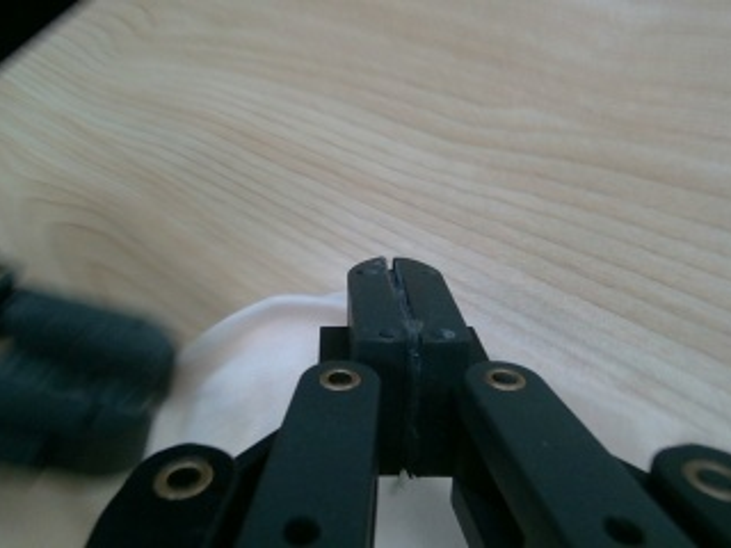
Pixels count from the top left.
depth at the spot at pixel 387,220	15.6 cm
the spot at pixel 387,329 observed depth	7.8 cm
line length the spot at pixel 261,163 to the spot at pixel 154,261	5.3 cm
the spot at pixel 375,352 z-depth	7.6 cm
the spot at pixel 597,352 camera depth	11.8 cm
camera-to-spot at pixel 261,163 distance	18.7 cm
